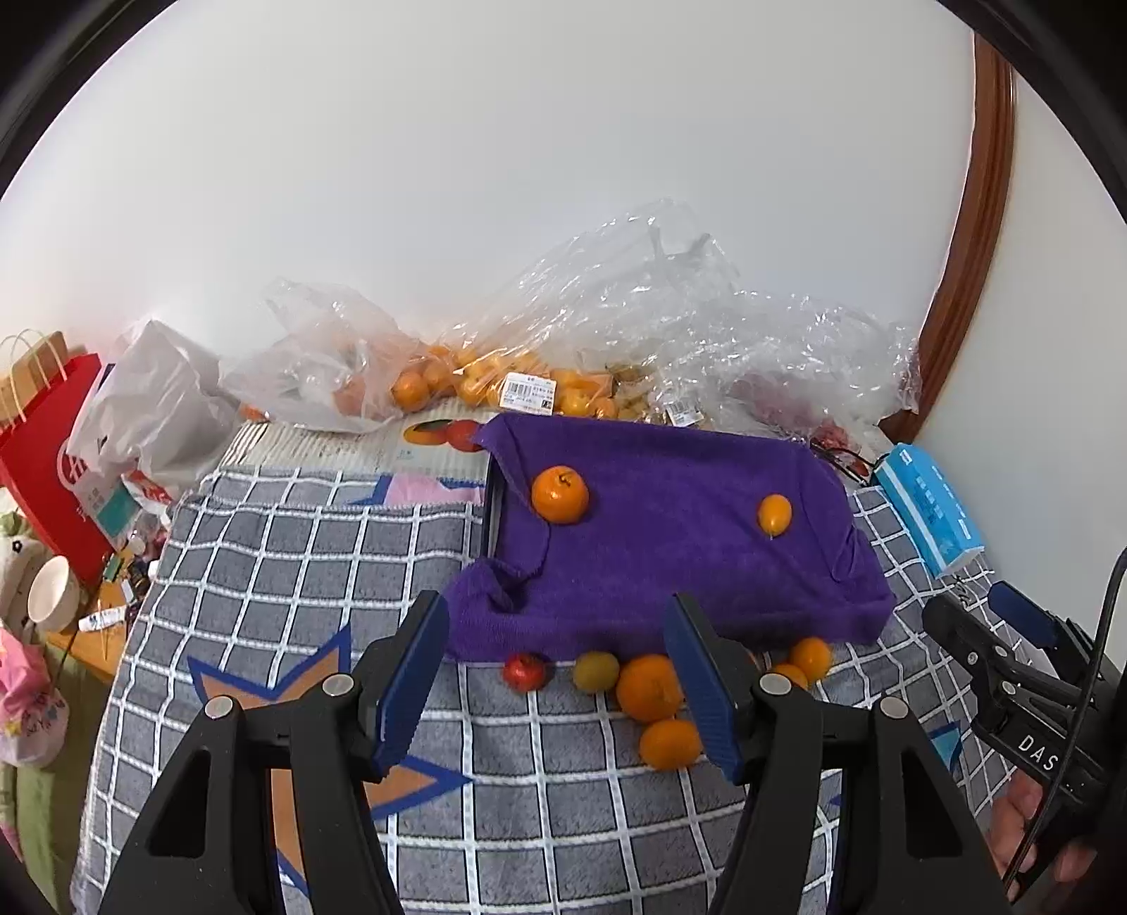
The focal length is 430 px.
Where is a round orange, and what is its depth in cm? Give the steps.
Pixel: (561, 495)
Edge pixels: (531, 495), (589, 495)
Span in the image = 589 - 531 = 58 px
Physical span: about 4.3 cm
Distance from the camera = focal length * physical span / span in the image = 430 * 4.3 / 58 = 31.9 cm
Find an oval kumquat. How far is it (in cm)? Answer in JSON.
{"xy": [773, 514], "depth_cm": 33.8}
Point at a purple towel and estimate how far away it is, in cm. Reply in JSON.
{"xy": [677, 521], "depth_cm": 35.0}
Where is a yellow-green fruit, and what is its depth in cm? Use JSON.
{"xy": [596, 671], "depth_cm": 23.3}
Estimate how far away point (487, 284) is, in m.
0.44
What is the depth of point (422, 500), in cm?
33.8
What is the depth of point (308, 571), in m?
0.28
